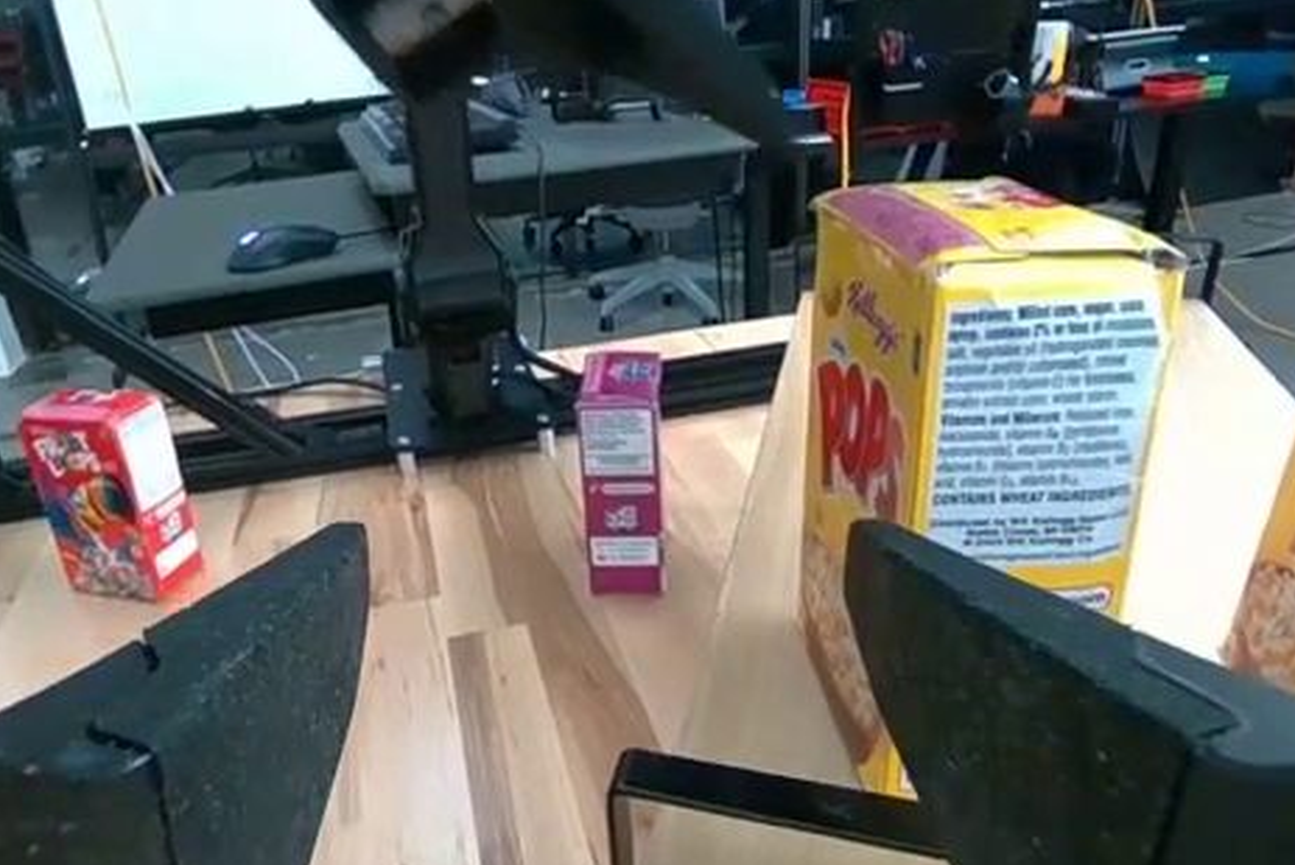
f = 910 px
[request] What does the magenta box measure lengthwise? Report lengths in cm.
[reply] Best guess, 13.7 cm.
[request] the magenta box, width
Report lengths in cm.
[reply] 4.2 cm
